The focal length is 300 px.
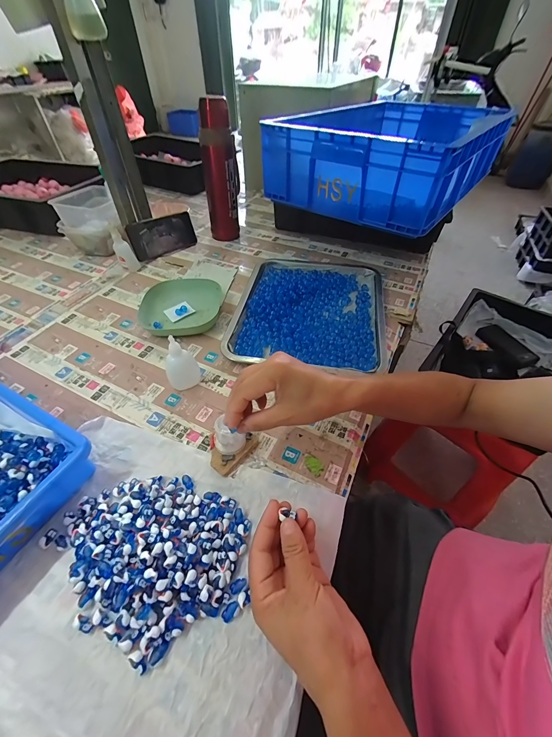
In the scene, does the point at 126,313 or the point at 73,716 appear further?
the point at 126,313

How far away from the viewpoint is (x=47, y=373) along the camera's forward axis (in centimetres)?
46.9

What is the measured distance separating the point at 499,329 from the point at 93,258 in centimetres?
110.0

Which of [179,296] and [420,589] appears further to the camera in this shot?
[179,296]

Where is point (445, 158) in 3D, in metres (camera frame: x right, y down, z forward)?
(0.269, -0.333, 0.471)

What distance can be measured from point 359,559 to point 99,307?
626mm

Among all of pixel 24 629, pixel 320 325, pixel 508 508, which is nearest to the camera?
pixel 24 629

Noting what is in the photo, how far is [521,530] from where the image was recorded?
95.1cm

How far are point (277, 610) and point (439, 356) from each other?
2.314 feet

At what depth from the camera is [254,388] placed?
11.34 inches

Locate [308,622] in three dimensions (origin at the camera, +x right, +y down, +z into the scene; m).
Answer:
(0.023, 0.183, 0.214)

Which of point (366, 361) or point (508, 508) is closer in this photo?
point (366, 361)

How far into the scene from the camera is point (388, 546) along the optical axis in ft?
1.36

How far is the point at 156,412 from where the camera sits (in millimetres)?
419

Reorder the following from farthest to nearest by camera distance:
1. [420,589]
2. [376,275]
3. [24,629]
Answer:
[376,275], [420,589], [24,629]

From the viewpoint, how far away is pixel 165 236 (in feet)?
2.26

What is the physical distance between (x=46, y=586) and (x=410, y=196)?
73.4 cm

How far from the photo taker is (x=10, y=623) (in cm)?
26.9

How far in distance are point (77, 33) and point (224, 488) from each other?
2.241 ft

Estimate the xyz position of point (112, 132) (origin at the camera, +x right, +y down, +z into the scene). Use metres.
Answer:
(-0.302, -0.438, 0.550)

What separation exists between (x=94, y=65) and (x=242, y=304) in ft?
1.47

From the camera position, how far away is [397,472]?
953 mm

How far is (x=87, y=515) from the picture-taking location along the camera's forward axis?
32.3cm
